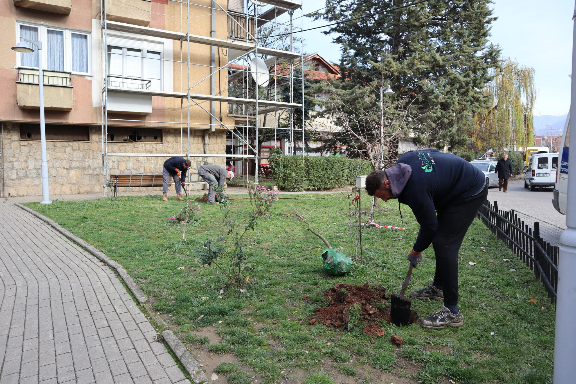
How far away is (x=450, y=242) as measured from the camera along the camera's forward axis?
3.72 m

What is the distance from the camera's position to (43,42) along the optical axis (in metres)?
15.5

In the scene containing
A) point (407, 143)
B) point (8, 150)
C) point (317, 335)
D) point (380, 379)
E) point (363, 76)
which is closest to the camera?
point (380, 379)

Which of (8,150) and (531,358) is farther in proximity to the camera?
(8,150)

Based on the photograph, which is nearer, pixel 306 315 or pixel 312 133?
pixel 306 315

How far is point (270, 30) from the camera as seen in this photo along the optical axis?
34.8m

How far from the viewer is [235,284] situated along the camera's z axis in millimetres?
4762

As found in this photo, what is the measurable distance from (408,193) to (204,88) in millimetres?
16741

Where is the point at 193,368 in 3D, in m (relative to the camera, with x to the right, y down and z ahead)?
(-0.72, 1.34, 3.11)

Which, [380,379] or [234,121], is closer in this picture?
[380,379]

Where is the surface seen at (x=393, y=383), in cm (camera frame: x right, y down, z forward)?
(76, 137, 293)

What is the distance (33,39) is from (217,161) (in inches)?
328

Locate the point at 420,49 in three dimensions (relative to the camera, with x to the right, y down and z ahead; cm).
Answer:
(730, -788, 2255)

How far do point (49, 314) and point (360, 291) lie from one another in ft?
10.7

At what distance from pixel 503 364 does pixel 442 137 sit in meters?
22.4

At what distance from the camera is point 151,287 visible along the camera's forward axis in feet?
16.1

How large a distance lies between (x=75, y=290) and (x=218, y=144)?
14905 mm

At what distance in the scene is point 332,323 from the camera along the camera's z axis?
3.84 metres

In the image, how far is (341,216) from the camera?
10.3 m

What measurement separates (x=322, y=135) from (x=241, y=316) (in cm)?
2193

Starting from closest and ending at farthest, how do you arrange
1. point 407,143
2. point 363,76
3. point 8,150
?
point 8,150, point 363,76, point 407,143

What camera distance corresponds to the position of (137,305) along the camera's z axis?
4.44m

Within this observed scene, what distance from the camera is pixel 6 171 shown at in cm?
1508
